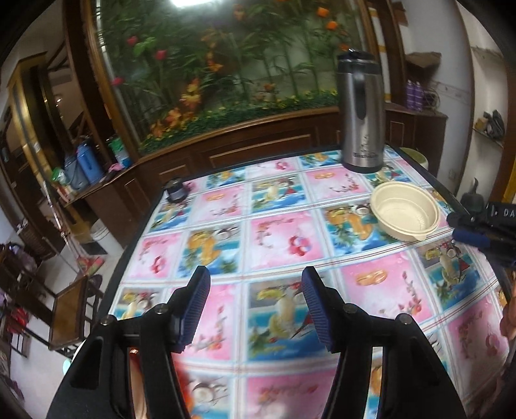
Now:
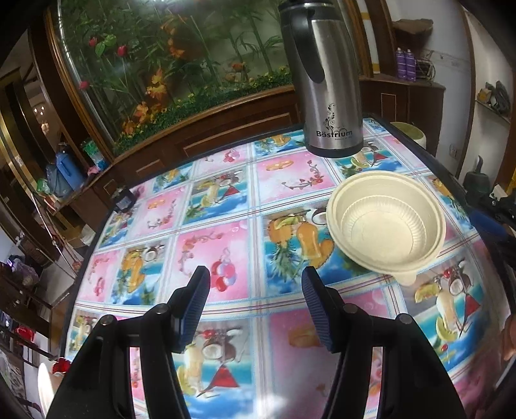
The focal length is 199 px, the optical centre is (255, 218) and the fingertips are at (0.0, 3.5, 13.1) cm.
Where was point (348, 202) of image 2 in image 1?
[380, 200]
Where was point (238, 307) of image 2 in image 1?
[317, 264]
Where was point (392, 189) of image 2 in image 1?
[408, 194]
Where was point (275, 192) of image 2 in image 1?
[326, 194]
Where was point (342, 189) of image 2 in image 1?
[377, 190]
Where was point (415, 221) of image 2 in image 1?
[422, 214]
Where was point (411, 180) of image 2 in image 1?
[420, 189]
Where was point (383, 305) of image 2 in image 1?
[408, 260]
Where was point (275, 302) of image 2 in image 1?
[343, 259]
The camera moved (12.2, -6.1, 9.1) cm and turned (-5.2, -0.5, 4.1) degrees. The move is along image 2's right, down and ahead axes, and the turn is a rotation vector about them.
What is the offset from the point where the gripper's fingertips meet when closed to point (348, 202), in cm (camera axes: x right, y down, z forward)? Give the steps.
Match in image 1: (380, 200)
Lens distortion: too large to triangulate
Depth by eye ≈ 22.9 cm
Right of the camera ≈ 11.6 cm
Down from the camera ≈ -2.0 cm
Offset = (right, down, depth) − fingertips = (11.6, -2.0, 22.9) − (0.0, 3.5, 13.1) = (11.6, -5.5, 9.8) cm
Between the fingers? no
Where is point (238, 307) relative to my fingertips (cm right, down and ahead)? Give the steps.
Match in image 1: (317, 264)
Lens distortion: too large to triangulate
Depth by eye ≈ 20.7 cm
Right of the camera ≈ -2.0 cm
Down from the camera ≈ 10.0 cm
Offset = (right, down, depth) − fingertips = (-2.0, 10.0, 20.7) − (0.0, 3.5, 13.1) = (-2.0, 6.5, 7.6) cm
Between the fingers? no
